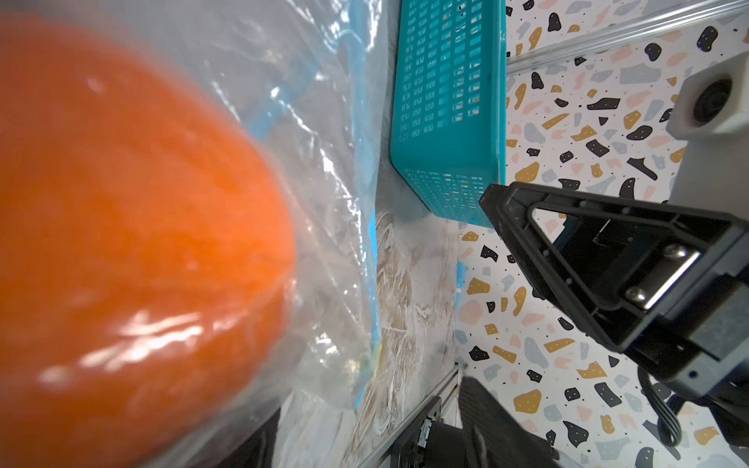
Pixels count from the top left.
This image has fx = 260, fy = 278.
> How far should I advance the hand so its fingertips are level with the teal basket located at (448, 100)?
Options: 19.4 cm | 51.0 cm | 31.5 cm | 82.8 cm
19.4 cm
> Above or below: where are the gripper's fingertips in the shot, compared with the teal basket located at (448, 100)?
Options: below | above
below
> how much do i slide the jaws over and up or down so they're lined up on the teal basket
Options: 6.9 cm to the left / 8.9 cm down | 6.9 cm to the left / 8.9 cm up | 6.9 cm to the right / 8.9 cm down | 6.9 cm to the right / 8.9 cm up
6.9 cm to the right / 8.9 cm up
